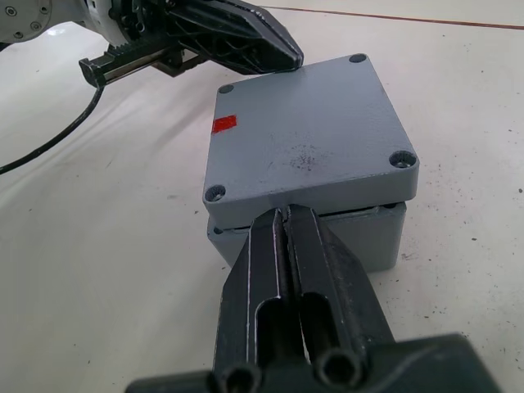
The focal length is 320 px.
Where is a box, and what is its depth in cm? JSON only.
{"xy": [360, 238], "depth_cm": 10.9}
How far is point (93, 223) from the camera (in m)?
0.172
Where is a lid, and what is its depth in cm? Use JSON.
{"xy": [308, 135], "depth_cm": 11.2}
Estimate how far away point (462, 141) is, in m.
0.163
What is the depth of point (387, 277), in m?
0.125
